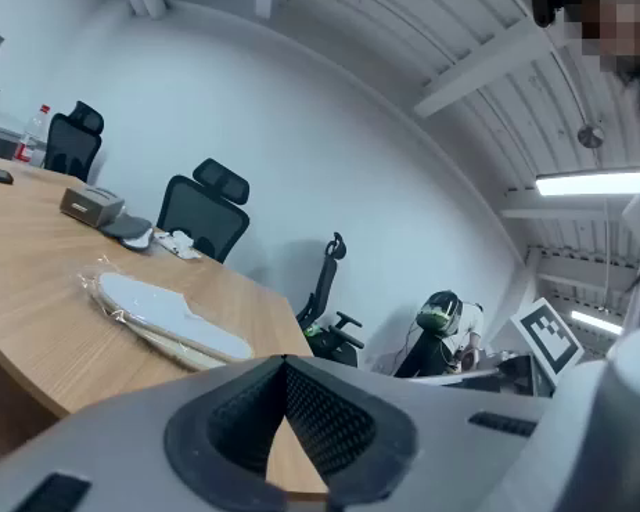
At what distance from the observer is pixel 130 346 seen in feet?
0.60

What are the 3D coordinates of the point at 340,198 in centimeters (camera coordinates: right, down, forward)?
(18.3, -50.3, 182.5)

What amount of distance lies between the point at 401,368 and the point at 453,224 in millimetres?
1679

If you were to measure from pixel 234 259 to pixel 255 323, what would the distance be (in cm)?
122.4

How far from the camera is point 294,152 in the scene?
1642 mm

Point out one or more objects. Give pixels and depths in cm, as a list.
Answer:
- bagged footwear (173, 310): 27.1 cm

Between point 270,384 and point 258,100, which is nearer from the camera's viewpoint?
point 270,384

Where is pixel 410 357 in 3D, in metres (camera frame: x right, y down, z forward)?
(0.907, 0.976, 1.908)

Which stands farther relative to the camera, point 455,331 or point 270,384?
point 455,331

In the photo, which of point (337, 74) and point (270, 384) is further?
point (337, 74)

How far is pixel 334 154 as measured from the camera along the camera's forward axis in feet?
5.75

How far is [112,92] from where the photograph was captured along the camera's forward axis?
3.327 feet

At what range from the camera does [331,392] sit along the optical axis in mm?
74

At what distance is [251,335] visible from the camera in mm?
429

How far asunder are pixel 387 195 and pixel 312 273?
102.4 centimetres

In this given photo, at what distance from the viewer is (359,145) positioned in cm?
181.7

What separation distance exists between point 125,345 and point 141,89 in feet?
7.38

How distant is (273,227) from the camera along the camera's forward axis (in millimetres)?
1673
